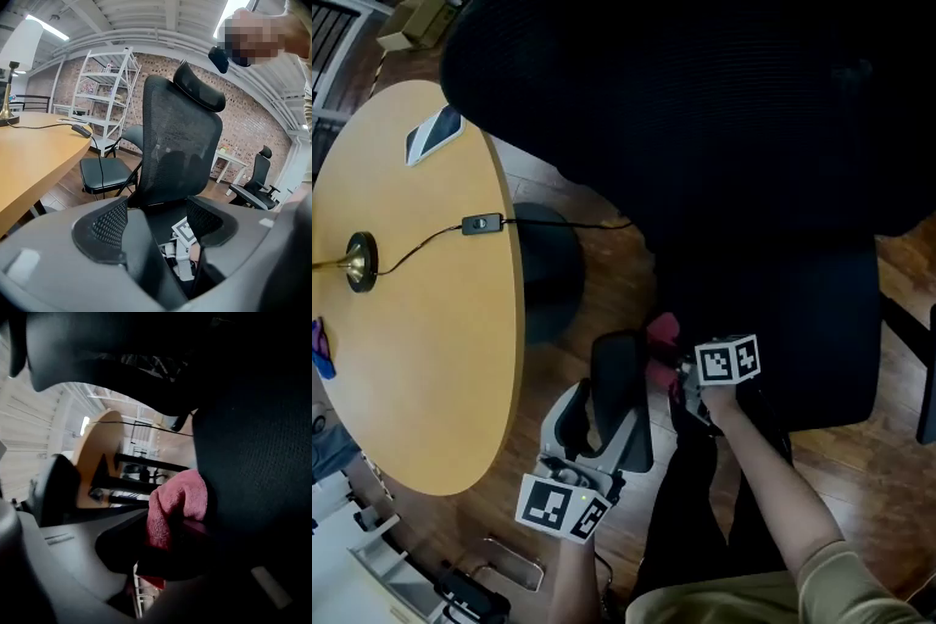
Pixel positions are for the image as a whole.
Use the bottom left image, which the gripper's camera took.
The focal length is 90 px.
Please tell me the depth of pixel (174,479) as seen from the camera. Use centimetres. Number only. 11
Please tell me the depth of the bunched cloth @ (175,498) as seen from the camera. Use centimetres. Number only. 10
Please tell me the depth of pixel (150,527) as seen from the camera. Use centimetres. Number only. 8
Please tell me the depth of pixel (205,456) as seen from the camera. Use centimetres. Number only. 13
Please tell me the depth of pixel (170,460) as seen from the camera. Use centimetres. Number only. 150
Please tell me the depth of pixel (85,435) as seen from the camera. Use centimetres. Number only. 25
